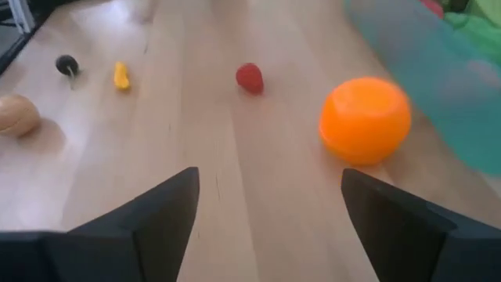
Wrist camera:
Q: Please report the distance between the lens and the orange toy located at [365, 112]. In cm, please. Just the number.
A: 14.8
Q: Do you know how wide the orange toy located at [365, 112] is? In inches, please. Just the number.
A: 2.0
